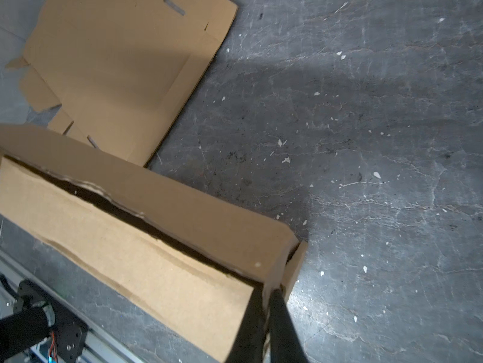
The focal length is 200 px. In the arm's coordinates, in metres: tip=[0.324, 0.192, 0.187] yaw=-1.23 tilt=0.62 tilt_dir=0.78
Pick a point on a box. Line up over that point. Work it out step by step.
Box: at (141, 247)
Going straight down, the gripper lands at: (304, 235)
Gap right in the picture ≈ -0.067 m
Gap up in the picture ≈ 0.020 m (measured in the arm's xy plane; from this camera angle, the point appears below the landing spot)
Picture right, in the arm's axes = (cos(yaw), sin(yaw)) = (cos(-1.23), sin(-1.23)) = (0.334, -0.942)
Picture up, in the arm's axes = (-sin(yaw), cos(yaw)) = (0.942, 0.334)
Move = gap right × picture right + gap up × picture up = -0.067 × (0.334, -0.942) + 0.020 × (0.942, 0.334) = (-0.004, 0.070) m
New position = tip + move = (0.324, 0.192) + (-0.004, 0.070) = (0.320, 0.262) m
Length of the move = √((-0.004)² + 0.070²) = 0.070 m
Lined up already (within 0.02 m)? 0.070 ≥ 0.02, so no
